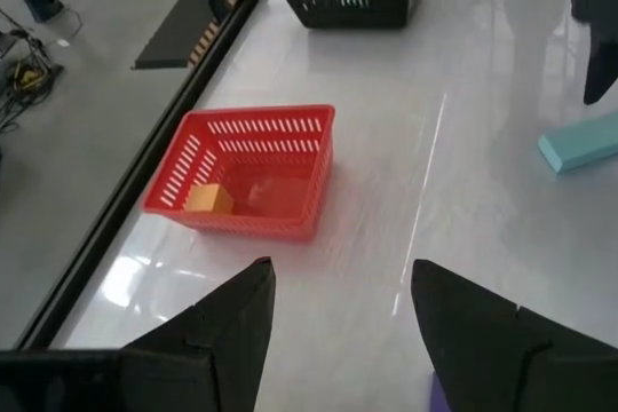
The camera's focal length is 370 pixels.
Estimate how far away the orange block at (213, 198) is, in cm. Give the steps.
True size ≈ 3.9 cm
Edges: (187, 198), (231, 198)
Size in the image = 231 − 187 = 44 px
Depth = focal length × true size / size in the image = 370 × 3.9 / 44 = 32.8 cm
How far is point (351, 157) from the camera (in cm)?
34.5
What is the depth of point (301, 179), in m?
0.348
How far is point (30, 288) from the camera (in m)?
1.613
